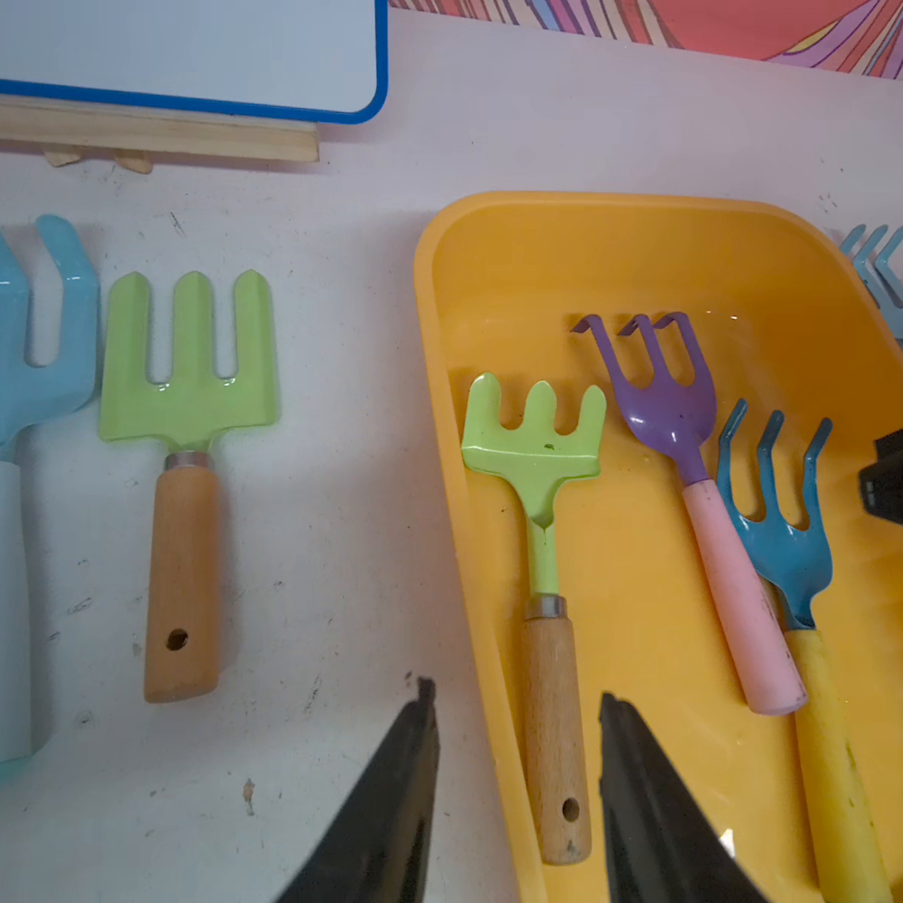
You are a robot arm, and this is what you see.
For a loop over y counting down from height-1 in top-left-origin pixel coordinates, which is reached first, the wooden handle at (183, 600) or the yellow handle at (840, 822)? the yellow handle
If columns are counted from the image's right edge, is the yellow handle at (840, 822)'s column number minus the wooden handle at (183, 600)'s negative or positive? negative
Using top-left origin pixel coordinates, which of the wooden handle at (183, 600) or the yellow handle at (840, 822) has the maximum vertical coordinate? the yellow handle
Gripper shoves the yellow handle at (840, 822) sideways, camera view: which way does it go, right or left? right
